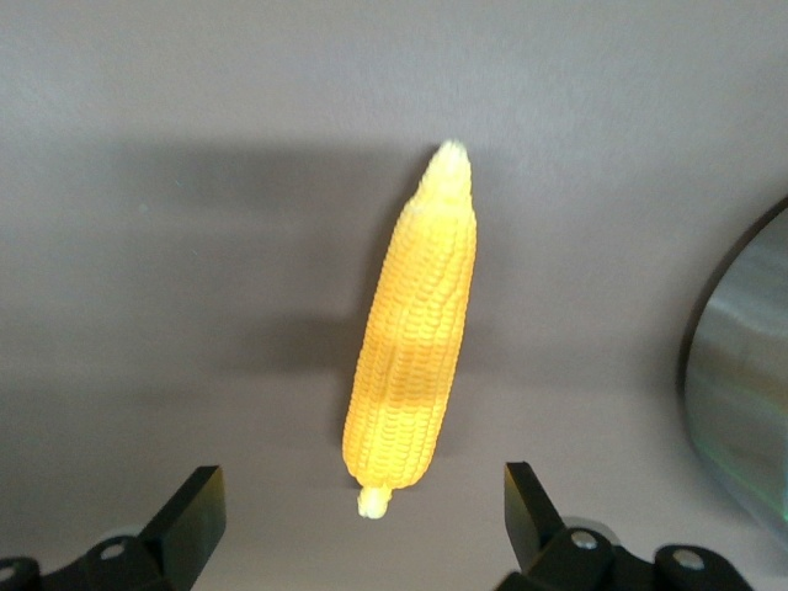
Please, the length of the corn in millimetres? Format: JSON
Answer: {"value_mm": 201}
How far should the jaws open to grab the corn in millimetres? Format: JSON
Answer: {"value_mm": 46}
